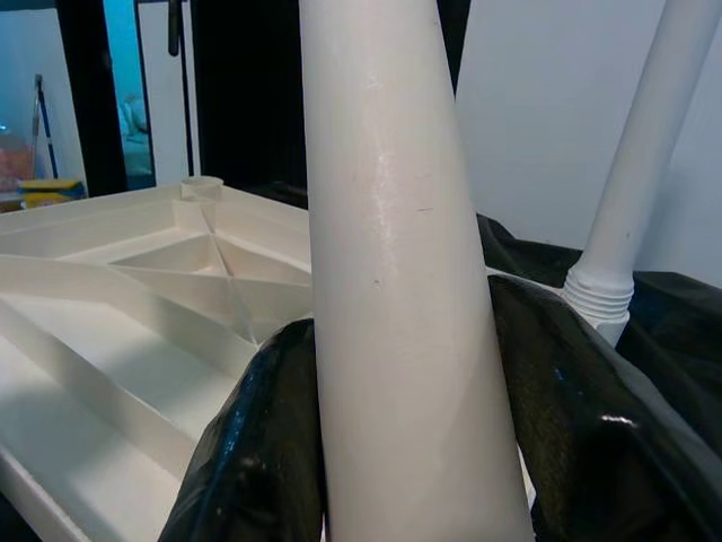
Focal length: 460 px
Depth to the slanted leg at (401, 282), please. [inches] 2.9 in
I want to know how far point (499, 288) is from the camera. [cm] 8.4 cm
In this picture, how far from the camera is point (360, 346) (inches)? 2.9 in
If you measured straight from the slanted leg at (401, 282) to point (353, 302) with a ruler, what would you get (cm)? 0.8 cm
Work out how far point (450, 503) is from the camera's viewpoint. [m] 0.067 m
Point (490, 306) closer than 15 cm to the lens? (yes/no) Yes
